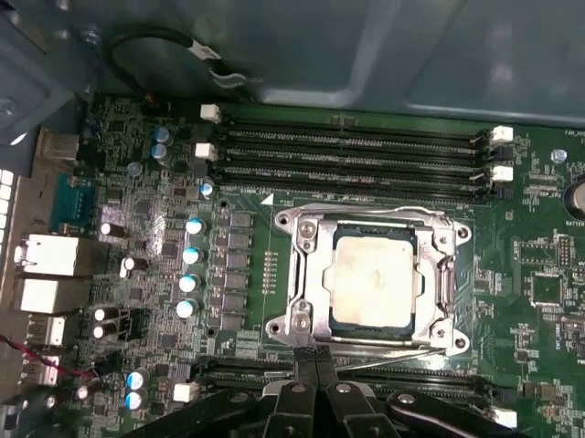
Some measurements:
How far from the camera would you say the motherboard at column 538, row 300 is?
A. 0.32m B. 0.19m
B
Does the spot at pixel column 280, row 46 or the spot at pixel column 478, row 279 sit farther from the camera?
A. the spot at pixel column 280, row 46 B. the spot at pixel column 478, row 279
B
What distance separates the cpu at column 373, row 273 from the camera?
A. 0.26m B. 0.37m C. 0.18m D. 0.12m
C
